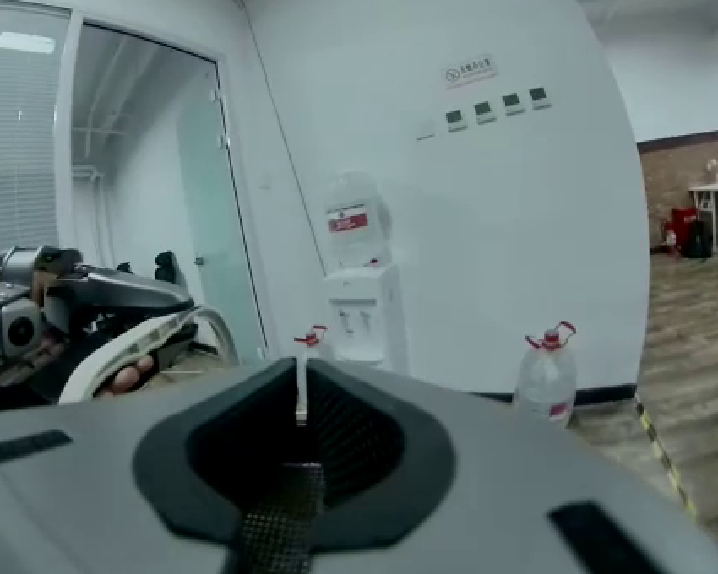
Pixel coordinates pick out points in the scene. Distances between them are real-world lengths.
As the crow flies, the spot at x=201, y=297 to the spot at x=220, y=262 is 0.590 meters.
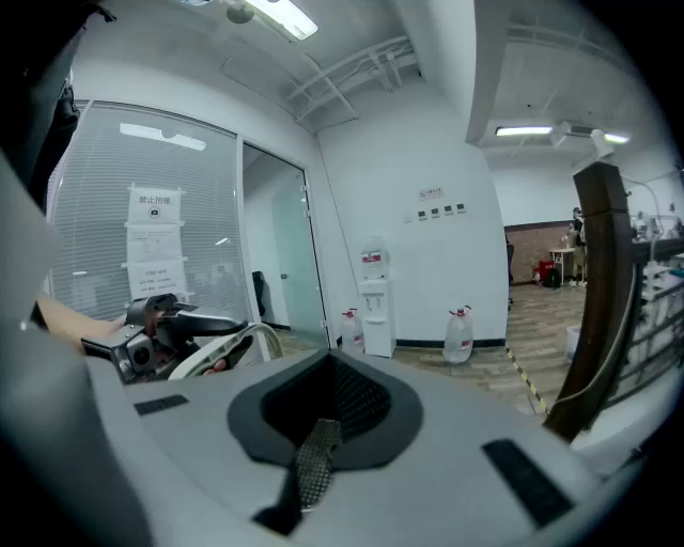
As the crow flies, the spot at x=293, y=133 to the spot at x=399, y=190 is 1.481 meters.
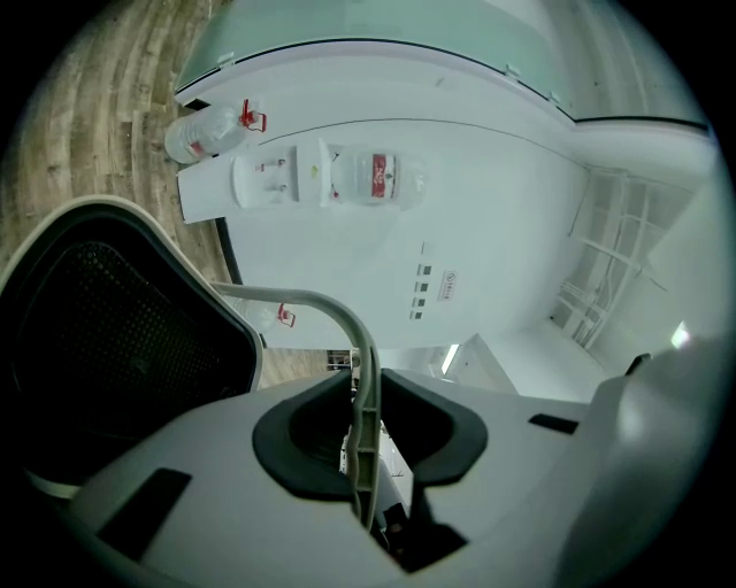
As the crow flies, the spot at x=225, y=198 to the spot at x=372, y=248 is 0.803 meters.
